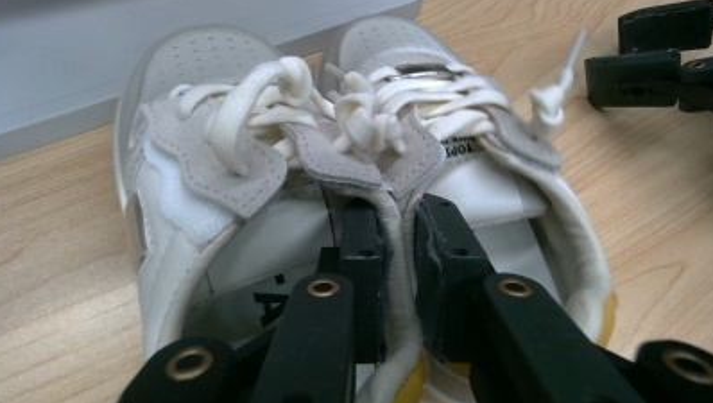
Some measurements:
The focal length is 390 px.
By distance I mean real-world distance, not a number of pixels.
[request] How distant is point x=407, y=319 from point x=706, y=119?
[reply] About 9.0 in
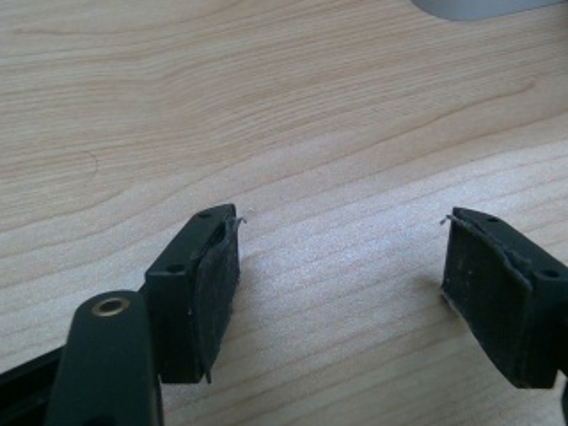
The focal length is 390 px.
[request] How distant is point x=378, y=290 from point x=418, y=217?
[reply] About 1.1 in
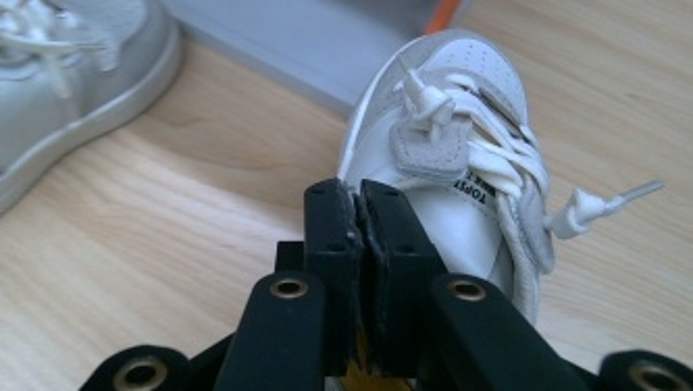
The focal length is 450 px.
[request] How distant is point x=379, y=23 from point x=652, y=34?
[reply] About 7.6 in
